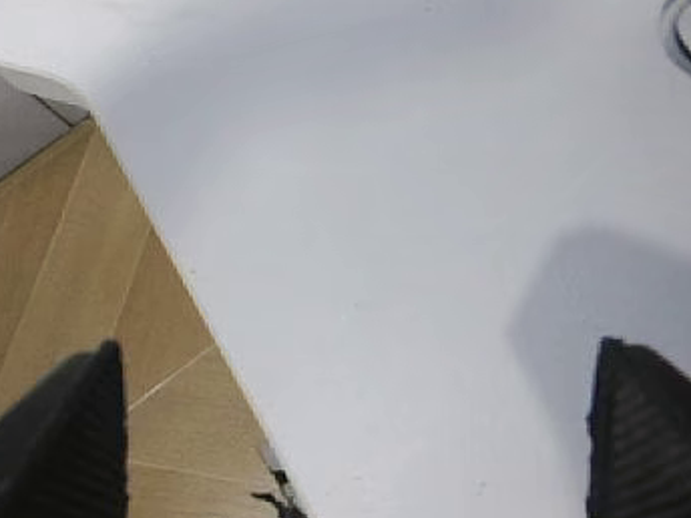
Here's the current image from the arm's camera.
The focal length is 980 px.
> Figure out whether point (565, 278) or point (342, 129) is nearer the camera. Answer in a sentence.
Comparing how far point (342, 129) and point (565, 278) are from the camera, the nearer is point (565, 278).
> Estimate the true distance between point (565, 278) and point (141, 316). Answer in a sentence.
Point (565, 278) and point (141, 316) sit about 103 cm from each other.
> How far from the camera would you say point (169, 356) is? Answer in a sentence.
Point (169, 356) sits 115 cm from the camera.
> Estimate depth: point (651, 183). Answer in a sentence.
The distance from the camera to point (651, 183) is 21 cm.
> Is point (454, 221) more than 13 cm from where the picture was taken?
yes
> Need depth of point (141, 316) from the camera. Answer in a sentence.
From the viewpoint of this photo, point (141, 316) is 119 cm away.
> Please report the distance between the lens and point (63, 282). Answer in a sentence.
Along the camera's viewing axis, point (63, 282) is 126 cm out.
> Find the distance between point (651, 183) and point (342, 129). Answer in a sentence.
Going straight from point (651, 183) to point (342, 129) covers 8 cm.
